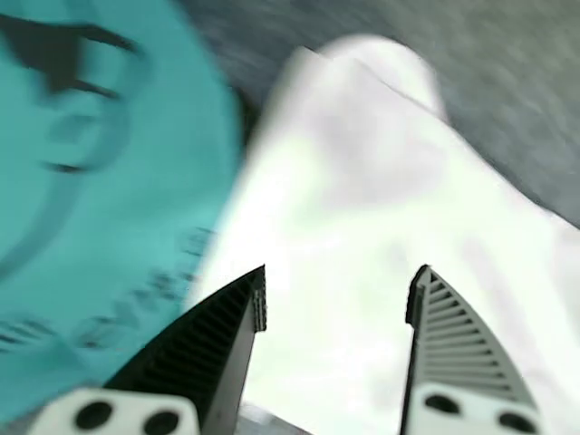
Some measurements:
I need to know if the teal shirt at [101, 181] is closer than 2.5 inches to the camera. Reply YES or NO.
NO.
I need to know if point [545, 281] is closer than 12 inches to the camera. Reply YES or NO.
YES.
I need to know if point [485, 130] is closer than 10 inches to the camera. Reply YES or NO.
YES.
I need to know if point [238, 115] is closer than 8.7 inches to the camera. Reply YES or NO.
YES.
